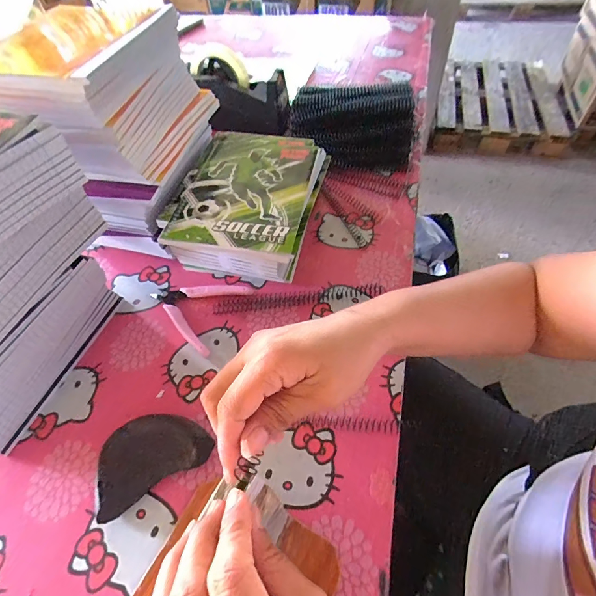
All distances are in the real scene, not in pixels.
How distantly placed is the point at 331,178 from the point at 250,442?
1.559 feet

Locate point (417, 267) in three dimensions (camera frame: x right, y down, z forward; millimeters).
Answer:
(405, -105, 1226)

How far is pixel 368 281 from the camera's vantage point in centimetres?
45.6

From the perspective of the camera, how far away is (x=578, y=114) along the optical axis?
203.3 centimetres

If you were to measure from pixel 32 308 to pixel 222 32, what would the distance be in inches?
44.42

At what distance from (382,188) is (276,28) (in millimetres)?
786

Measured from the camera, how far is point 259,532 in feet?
0.601

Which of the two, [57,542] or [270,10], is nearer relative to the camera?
[57,542]

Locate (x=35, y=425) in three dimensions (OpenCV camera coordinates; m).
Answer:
(-0.269, 0.130, 0.370)

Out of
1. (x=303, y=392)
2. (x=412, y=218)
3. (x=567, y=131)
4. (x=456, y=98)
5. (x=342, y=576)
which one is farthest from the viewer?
(x=456, y=98)

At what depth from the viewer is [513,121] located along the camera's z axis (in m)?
2.120

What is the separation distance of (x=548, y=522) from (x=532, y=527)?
0.022 m

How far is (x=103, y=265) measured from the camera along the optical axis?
1.656ft

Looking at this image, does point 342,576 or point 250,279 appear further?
point 250,279

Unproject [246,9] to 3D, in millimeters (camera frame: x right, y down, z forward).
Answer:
(-291, -1646, 2063)

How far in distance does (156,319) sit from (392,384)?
28.5cm

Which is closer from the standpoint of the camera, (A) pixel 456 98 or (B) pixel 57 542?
(B) pixel 57 542

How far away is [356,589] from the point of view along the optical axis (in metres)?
0.281

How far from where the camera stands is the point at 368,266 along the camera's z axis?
47.5cm

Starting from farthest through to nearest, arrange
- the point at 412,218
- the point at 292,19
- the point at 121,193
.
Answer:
the point at 292,19 → the point at 412,218 → the point at 121,193

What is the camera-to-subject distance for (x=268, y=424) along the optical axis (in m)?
0.202

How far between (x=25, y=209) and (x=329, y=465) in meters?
0.346

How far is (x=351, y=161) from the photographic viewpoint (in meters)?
0.584
